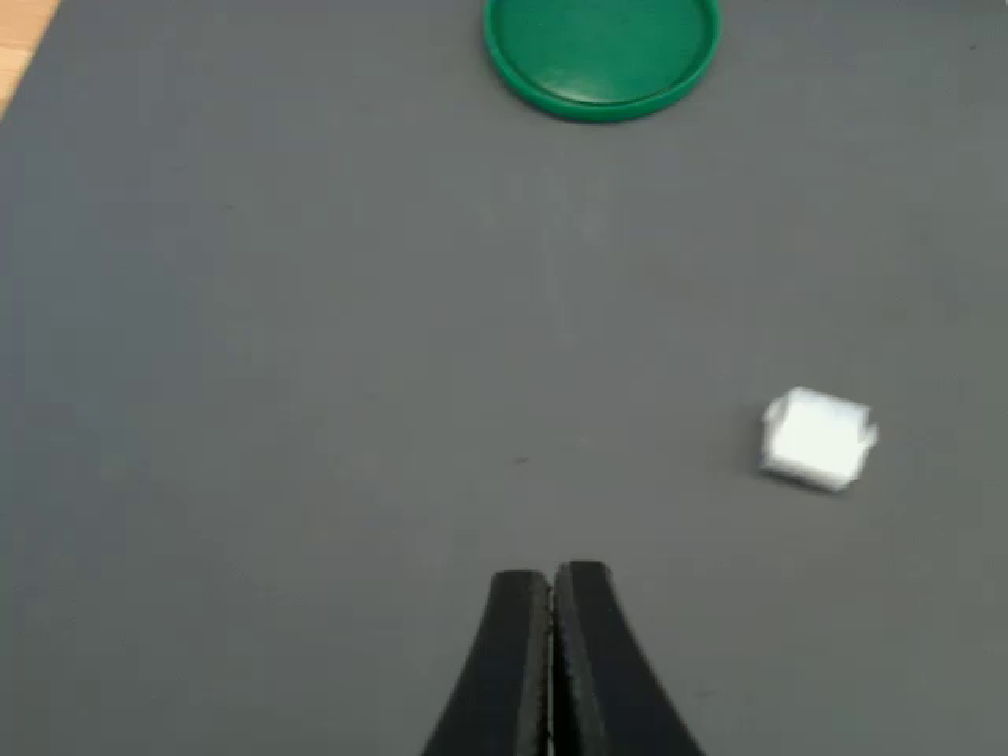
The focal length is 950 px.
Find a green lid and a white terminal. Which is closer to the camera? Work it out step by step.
Green lid: pixel (586, 59), depth ≈ 35.9 cm
White terminal: pixel (821, 437), depth ≈ 28.8 cm
Comparison: 28.8 < 35.9
Closer: white terminal
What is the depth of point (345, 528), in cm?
29.0
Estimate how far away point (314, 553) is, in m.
0.29
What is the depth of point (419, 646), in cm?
27.6
